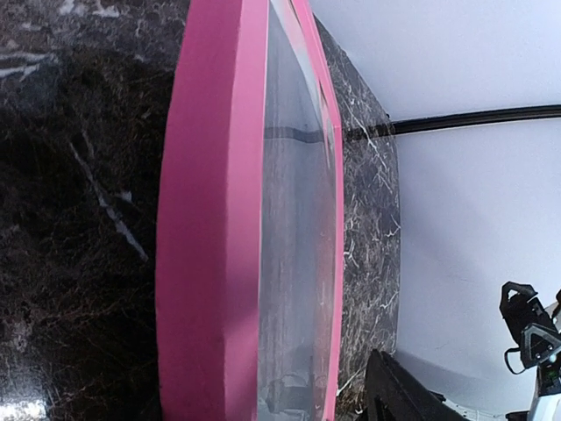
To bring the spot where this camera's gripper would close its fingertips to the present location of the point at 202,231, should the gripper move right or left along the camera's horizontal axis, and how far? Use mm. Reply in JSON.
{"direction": "left", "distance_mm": 19}

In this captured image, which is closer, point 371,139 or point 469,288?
point 371,139

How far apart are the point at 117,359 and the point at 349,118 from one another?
46.8cm

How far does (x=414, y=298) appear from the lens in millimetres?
783

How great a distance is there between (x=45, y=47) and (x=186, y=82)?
12.3cm

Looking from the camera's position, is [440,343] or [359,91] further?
[440,343]

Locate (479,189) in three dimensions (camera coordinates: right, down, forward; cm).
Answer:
(59.1, -6.5, 72.2)

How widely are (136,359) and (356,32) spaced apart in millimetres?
585

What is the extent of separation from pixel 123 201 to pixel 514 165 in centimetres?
93.8

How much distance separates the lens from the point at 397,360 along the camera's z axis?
2.537 ft

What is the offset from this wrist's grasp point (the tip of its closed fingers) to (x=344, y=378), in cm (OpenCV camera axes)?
(11.0, 21.0, 32.6)

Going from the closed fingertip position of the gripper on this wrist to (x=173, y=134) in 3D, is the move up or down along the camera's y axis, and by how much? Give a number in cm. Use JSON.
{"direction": "up", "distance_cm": 7.4}

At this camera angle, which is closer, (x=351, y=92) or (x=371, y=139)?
(x=351, y=92)

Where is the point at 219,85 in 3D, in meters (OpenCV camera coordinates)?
(-0.014, -0.033, 0.073)

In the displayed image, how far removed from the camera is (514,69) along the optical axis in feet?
1.597

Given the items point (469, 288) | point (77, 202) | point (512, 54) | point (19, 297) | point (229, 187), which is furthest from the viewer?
point (469, 288)

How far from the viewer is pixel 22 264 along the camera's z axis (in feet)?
0.362

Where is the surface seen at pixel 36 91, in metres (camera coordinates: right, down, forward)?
(-0.125, -0.063, 0.116)

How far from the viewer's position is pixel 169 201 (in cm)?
7.1

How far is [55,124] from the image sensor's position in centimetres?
12.7

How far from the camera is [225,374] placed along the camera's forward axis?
0.204 ft

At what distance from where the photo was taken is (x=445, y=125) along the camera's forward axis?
783mm

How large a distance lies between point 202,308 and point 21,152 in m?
0.130

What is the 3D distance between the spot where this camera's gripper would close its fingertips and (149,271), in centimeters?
11.5

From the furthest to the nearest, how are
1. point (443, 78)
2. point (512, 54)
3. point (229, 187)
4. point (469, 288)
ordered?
point (469, 288) → point (443, 78) → point (512, 54) → point (229, 187)

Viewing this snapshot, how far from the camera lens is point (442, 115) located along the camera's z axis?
0.776 meters

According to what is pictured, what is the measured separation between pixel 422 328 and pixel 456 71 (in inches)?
27.16
